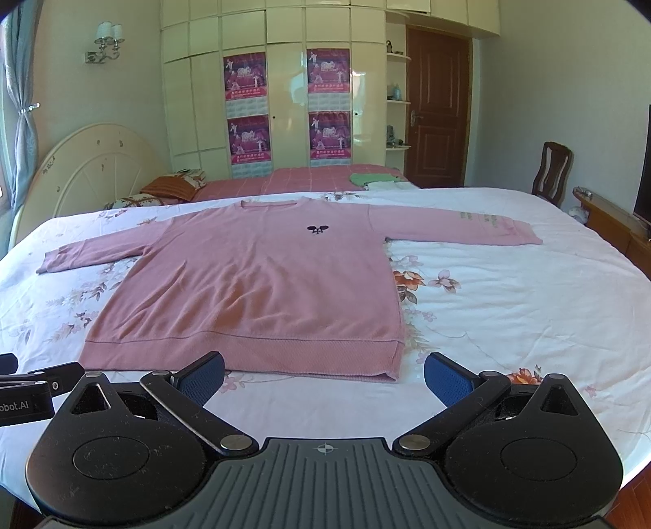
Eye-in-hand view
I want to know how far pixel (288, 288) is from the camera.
0.402 m
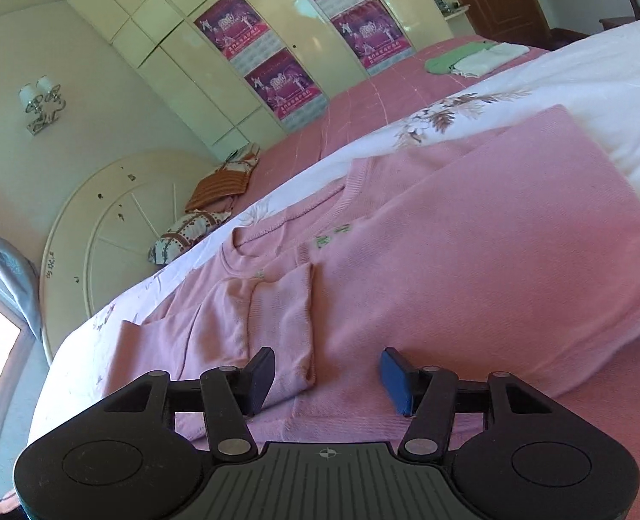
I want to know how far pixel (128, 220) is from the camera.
1.373 m
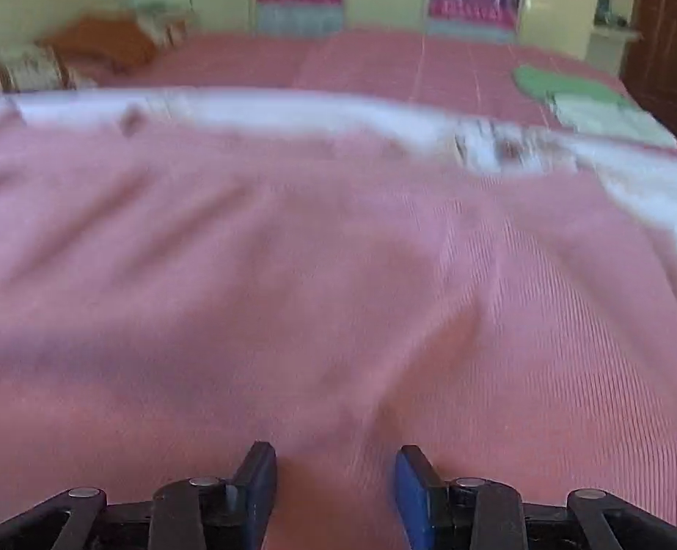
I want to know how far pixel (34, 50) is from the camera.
1.228 m
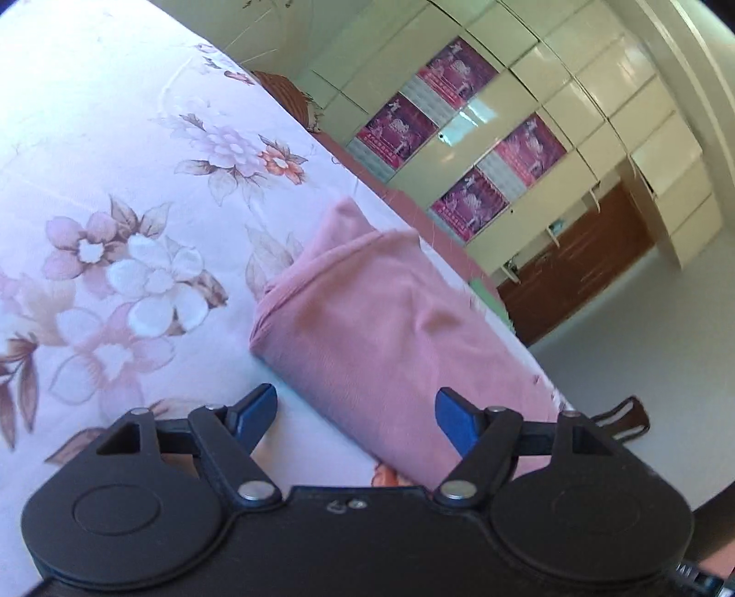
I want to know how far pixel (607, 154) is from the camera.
1.807 m
